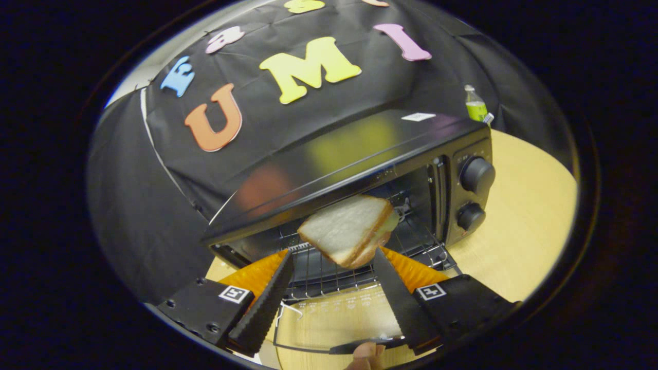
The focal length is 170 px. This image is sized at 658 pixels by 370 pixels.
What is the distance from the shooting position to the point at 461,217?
0.133m

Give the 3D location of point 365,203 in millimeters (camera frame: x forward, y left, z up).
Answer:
(209, -41, -23)

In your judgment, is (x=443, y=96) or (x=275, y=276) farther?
(x=443, y=96)

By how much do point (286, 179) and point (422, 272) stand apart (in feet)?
0.501

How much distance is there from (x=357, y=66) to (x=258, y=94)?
39.9 cm

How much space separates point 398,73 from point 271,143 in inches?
22.78

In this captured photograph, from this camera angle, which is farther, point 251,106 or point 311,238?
point 251,106

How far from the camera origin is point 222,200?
0.629 meters

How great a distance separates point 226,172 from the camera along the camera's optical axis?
0.586 metres

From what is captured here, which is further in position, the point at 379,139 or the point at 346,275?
the point at 346,275

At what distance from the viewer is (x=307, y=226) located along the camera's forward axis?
221 millimetres

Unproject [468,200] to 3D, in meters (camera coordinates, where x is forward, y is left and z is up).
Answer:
(0.123, -0.135, -0.014)

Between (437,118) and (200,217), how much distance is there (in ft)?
3.181

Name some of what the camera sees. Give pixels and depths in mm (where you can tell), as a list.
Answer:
- wooden table [519,231]
- open toaster oven [360,154]: 134 mm
- sandwich [347,230]: 188 mm

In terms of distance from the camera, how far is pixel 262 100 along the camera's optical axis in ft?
1.643

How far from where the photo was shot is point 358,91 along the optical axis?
485 mm

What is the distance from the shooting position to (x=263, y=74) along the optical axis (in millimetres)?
460

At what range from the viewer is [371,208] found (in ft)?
0.650
